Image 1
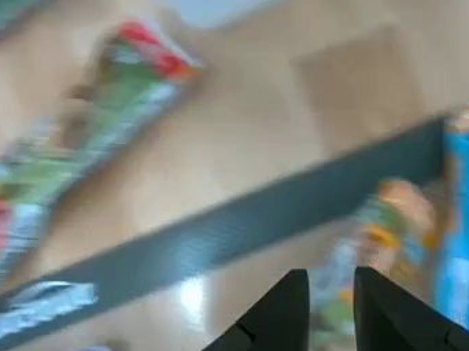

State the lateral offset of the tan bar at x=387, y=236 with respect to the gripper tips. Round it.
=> Laterally, the tan bar at x=387, y=236 lies away from the gripper tips by 2 centimetres to the right.
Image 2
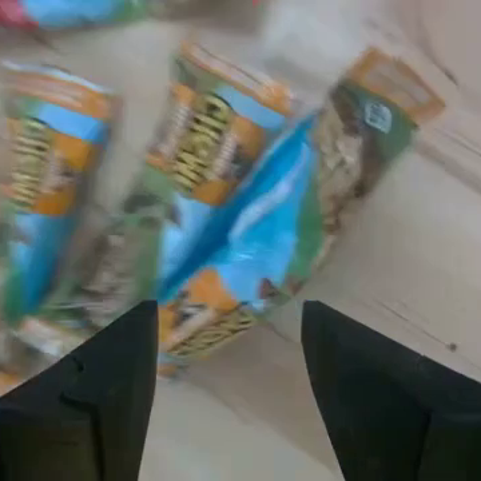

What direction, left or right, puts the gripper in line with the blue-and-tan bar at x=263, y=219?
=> From the hand's current position, the blue-and-tan bar at x=263, y=219 is to the right.
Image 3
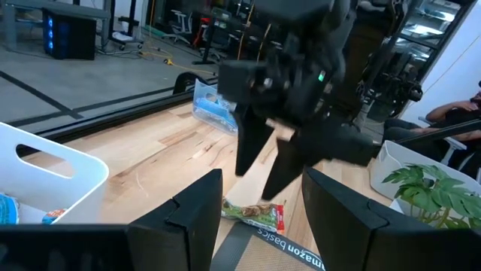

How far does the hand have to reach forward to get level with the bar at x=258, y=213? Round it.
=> The approach-axis offset between the TCP and the bar at x=258, y=213 is 16 centimetres.
